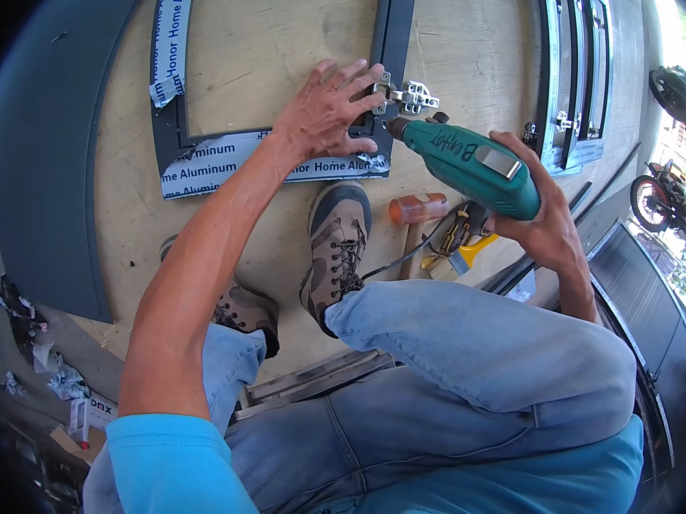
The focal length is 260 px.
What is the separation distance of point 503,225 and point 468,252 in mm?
361

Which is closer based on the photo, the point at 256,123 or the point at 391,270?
the point at 256,123

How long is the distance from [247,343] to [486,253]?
0.61 meters

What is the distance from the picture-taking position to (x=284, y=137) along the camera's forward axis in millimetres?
268

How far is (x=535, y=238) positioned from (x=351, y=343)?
279 millimetres

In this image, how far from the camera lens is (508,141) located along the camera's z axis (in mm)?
174

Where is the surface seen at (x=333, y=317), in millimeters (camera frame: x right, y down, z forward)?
(-13, 84, 360)

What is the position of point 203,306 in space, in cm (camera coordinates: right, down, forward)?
(-9.8, 3.5, 16.4)

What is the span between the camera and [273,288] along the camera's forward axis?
46.9 centimetres

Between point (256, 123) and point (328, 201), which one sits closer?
point (256, 123)

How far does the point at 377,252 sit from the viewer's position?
0.49 metres

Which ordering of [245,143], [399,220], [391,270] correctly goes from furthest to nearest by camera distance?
1. [391,270]
2. [399,220]
3. [245,143]

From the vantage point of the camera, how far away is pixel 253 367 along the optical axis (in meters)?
0.35

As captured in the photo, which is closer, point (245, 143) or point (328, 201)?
point (245, 143)

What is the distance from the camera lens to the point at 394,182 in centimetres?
41.8

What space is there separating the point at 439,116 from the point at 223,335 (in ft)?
1.27

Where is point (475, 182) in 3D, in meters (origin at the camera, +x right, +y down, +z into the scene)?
(0.108, -0.062, 0.190)

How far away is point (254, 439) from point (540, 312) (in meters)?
0.35

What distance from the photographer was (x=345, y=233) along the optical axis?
374mm

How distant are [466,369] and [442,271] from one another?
14.96 inches

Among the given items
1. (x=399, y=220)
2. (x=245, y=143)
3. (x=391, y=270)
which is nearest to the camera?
(x=245, y=143)

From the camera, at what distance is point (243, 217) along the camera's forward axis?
216 millimetres

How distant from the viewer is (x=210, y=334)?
32.0cm
